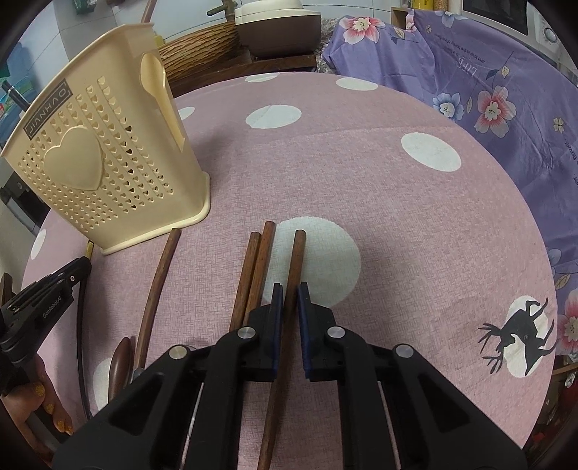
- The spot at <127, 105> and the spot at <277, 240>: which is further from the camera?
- the spot at <277, 240>
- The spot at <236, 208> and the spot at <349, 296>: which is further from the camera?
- the spot at <236, 208>
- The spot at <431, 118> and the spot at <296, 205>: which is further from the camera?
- the spot at <431, 118>
